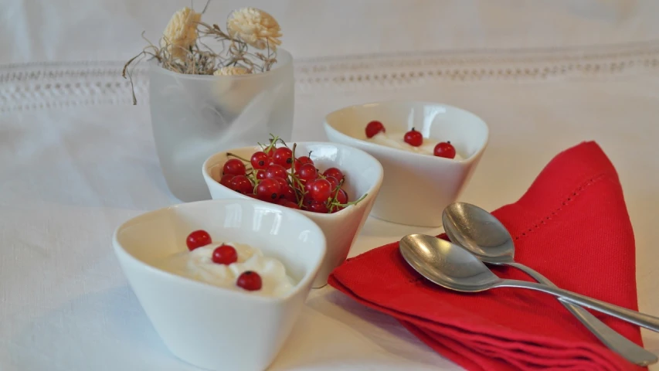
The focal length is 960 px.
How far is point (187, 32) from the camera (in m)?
0.558
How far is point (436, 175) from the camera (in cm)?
54.9
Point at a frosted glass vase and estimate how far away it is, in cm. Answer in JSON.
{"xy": [215, 118], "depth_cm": 56.1}
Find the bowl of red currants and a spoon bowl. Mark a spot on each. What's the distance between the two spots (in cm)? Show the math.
Bowl of red currants: at (303, 185), depth ≈ 51.2 cm
Spoon bowl: at (446, 263), depth ≈ 48.7 cm
Offset across the image ≈ 8.4 cm
Depth offset = 51.2 − 48.7 = 2.5 cm
Straight-line distance = √(offset across the image² + depth offset²) = √(8.4² + 2.5²) = 8.8 cm
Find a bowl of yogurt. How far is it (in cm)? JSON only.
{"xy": [409, 161], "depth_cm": 54.9}
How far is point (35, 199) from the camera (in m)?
0.571
